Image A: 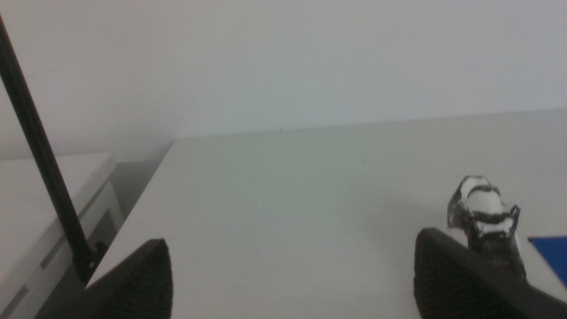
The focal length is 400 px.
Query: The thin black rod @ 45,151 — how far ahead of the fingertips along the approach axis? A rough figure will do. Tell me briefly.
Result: Still 319 mm.
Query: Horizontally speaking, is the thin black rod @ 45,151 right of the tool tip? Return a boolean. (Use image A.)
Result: False
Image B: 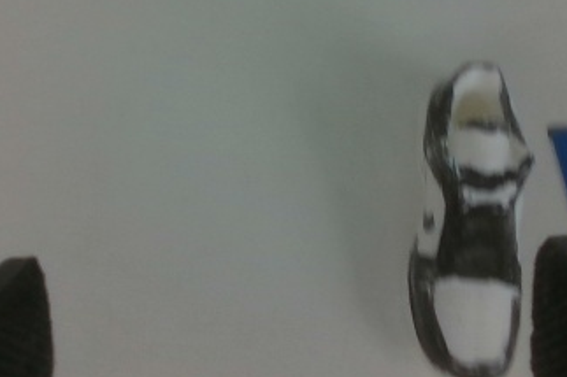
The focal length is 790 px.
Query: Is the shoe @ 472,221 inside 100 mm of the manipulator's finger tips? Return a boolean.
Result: False
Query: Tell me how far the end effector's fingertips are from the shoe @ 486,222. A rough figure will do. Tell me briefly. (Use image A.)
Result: 229 mm from the fingertips.
